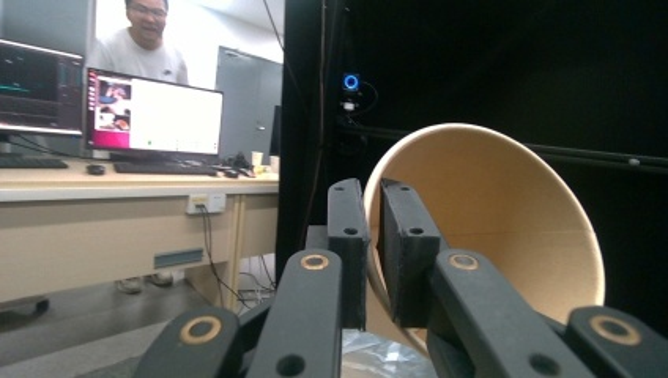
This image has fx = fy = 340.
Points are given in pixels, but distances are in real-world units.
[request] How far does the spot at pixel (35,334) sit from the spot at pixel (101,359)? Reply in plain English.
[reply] About 36 cm, straight-line.
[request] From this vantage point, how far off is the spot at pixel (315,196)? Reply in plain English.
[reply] Roughly 155 cm.
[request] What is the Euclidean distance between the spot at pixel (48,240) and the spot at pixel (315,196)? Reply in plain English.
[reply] I'd say 100 cm.
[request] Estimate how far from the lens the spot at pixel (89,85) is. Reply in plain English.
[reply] The camera is 146 cm from the spot at pixel (89,85).
